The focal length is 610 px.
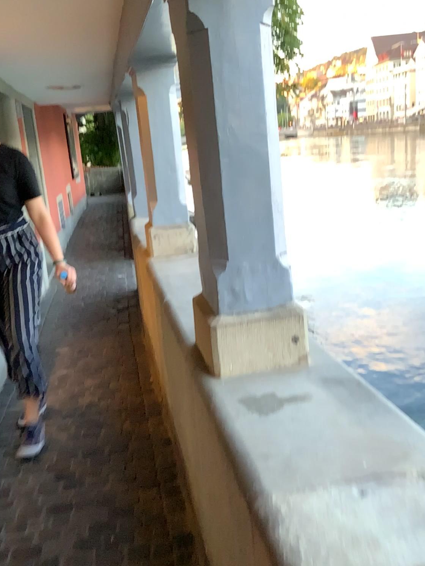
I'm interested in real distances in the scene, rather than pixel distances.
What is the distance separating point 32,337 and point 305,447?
1870mm

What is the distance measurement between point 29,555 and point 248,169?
5.01 feet

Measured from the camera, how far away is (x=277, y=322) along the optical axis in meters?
1.72

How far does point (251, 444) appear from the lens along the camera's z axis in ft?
4.40

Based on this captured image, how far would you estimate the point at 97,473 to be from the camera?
104 inches

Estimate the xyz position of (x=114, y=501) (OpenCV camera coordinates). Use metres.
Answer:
(-0.39, 0.87, 2.41)

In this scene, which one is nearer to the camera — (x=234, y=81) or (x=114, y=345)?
(x=234, y=81)

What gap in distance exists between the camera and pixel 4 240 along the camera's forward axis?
2.80m

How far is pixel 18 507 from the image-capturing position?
239cm

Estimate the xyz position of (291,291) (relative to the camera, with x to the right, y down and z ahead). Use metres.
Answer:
(0.25, 0.03, 1.96)

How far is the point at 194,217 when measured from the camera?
5.94ft

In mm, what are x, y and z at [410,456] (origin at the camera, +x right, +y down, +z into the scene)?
(408, 358, 1265)

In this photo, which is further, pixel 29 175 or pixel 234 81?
pixel 29 175

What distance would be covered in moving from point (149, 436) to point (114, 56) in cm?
277

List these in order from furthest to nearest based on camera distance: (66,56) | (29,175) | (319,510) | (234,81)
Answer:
(66,56) > (29,175) > (234,81) > (319,510)

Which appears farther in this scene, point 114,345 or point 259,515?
point 114,345

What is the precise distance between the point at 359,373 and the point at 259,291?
14.1 inches

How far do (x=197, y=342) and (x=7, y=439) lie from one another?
59.7 inches

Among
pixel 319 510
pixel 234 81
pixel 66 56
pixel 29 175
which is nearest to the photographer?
pixel 319 510

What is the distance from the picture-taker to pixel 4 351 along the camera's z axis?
9.83ft

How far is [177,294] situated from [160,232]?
1101mm

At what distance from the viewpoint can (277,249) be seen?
1725 millimetres

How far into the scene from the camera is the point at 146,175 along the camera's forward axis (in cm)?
367
